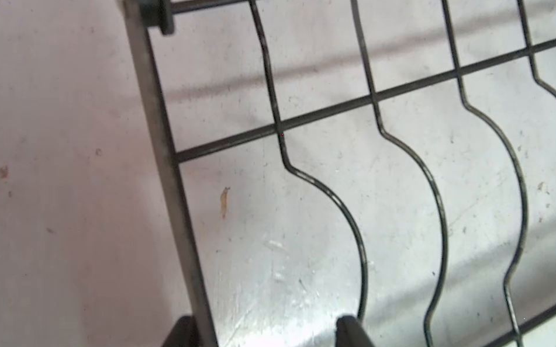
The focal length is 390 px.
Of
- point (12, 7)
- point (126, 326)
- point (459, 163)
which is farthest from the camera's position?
point (459, 163)

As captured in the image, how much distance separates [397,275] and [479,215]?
4.0cm

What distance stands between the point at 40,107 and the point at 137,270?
0.056m

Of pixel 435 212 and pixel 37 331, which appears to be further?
pixel 435 212

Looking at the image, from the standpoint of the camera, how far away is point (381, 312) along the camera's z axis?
0.154 metres

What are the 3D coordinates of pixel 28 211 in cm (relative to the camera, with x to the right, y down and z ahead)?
(-7.4, 1.0, 11.7)

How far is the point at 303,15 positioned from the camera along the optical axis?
0.127 metres

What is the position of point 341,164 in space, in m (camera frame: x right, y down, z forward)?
(0.022, -0.004, 0.140)

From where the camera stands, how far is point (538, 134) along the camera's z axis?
0.163m

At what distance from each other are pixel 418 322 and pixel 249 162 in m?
0.087

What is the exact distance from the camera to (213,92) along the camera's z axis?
0.127 meters

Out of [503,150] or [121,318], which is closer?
[121,318]

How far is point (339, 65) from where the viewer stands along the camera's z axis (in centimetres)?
13.3

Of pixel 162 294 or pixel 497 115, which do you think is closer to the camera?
pixel 162 294

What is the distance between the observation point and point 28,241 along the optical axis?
4.64 inches

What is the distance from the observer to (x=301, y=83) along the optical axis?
0.430 ft

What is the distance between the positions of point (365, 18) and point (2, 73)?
0.380 ft

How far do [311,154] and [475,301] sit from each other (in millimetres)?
87

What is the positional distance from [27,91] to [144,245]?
0.185ft

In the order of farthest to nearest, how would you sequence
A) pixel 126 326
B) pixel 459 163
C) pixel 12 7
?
pixel 459 163, pixel 126 326, pixel 12 7

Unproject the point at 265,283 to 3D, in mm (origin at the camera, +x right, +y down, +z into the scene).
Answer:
(-4, 35, 143)

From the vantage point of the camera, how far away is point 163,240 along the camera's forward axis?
5.15 inches

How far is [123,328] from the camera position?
12.9 cm
